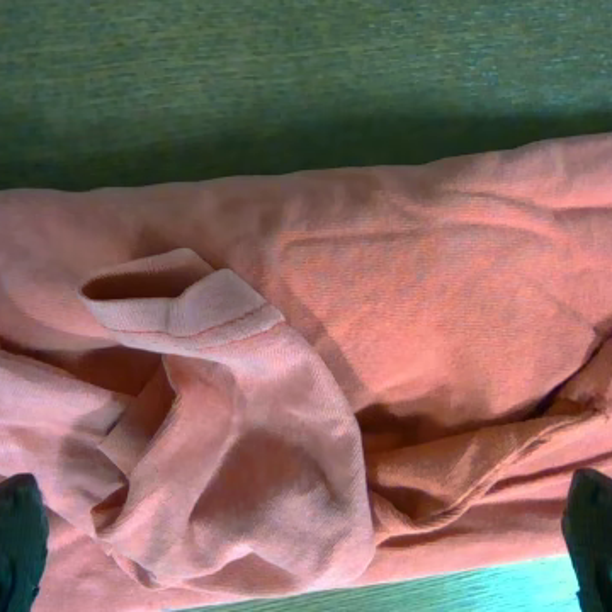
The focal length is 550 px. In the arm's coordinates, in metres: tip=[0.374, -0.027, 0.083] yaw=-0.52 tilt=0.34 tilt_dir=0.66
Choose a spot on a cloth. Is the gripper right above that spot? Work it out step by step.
Cloth: at (301, 368)
Where the gripper would land: (278, 403)
Error right in the image ≈ 0.006 m
Error up in the image ≈ 0.012 m
Image right, in the arm's axes = (cos(yaw), sin(yaw)) = (cos(-0.52), sin(-0.52)) = (0.868, -0.497)
Image up, in the arm's axes = (-sin(yaw), cos(yaw)) = (0.497, 0.868)
Move = error right × image right + error up × image up = 0.006 × (0.868, -0.497) + 0.012 × (0.497, 0.868) = (0.011, 0.007) m
New position = tip + move = (0.374, -0.027) + (0.011, 0.007) = (0.385, -0.020) m
Distance to move = √(0.011² + 0.007²) = 0.013 m
Lined up (within 0.02 m)? 0.013 < 0.02, so yes
